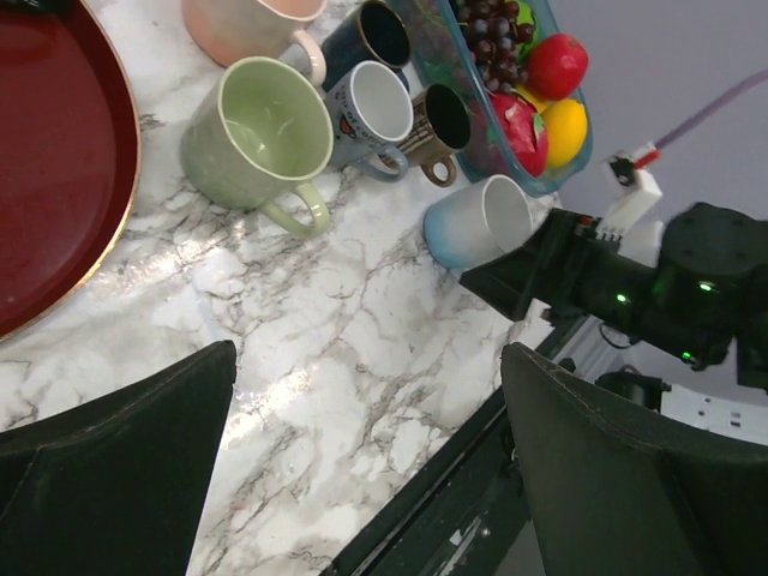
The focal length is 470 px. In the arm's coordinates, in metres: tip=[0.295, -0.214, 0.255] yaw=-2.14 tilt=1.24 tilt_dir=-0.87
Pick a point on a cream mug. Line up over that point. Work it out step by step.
Cream mug: at (233, 30)
Spot straight below the gripper: (160, 387)
Gap right in the image ~ 0.009 m
Gap up in the image ~ 0.267 m
Image right, in the arm's axes = (cos(yaw), sin(yaw)) = (cos(-2.14), sin(-2.14)) = (-0.539, -0.842)
Image up, in the arm's axes = (-sin(yaw), cos(yaw)) = (0.842, -0.539)
Move = gap right * image right + gap up * image up = 0.009 * (-0.539, -0.842) + 0.267 * (0.842, -0.539) = (0.220, -0.151) m
Goal = tip + move = (0.295, -0.214) + (0.220, -0.151) = (0.515, -0.365) m
Length of the move = sqrt(0.220**2 + (-0.151)**2) = 0.267 m
Already lined up (within 0.02 m)? 0.267 >= 0.02, so no
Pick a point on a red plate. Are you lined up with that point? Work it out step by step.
Red plate: at (70, 138)
Spot straight below the gripper: (160, 387)
Gap right in the image ~ -0.077 m
Gap up in the image ~ 0.160 m
Image right, in the arm's axes = (cos(yaw), sin(yaw)) = (cos(-2.14), sin(-2.14)) = (-0.539, -0.842)
Image up, in the arm's axes = (-sin(yaw), cos(yaw)) = (0.842, -0.539)
Move = gap right * image right + gap up * image up = -0.077 * (-0.539, -0.842) + 0.160 * (0.842, -0.539) = (0.176, -0.021) m
Goal = tip + move = (0.295, -0.214) + (0.176, -0.021) = (0.471, -0.235) m
Length of the move = sqrt(0.176**2 + (-0.021)**2) = 0.177 m
Lined up (within 0.02 m)? 0.177 >= 0.02, so no
